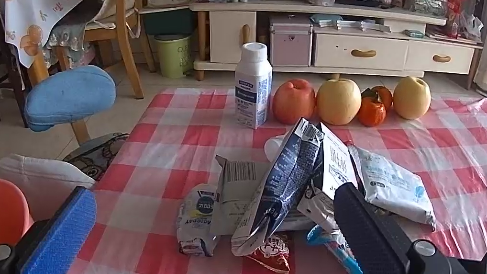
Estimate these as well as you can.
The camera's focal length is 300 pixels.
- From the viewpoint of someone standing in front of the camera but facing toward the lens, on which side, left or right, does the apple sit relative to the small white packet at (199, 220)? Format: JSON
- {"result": "left"}
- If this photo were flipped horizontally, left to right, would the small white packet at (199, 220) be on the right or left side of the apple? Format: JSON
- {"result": "right"}
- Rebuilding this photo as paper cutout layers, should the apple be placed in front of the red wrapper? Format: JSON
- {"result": "no"}
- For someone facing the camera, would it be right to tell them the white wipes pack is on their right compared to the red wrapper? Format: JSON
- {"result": "no"}
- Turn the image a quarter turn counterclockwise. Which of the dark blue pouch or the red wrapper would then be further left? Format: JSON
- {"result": "the dark blue pouch"}
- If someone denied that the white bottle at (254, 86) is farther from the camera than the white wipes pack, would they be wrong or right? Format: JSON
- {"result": "wrong"}
